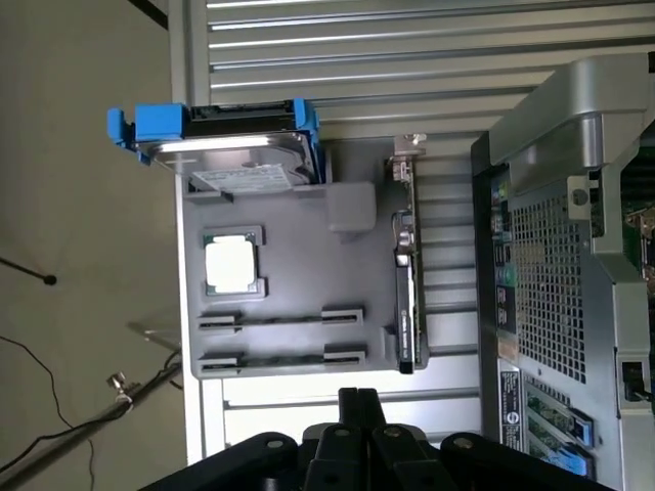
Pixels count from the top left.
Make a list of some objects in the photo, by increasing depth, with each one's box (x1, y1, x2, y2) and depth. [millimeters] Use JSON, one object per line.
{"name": "silver computer case", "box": [488, 53, 655, 490], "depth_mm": 227}
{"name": "metal pole", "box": [0, 363, 181, 491], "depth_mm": 361}

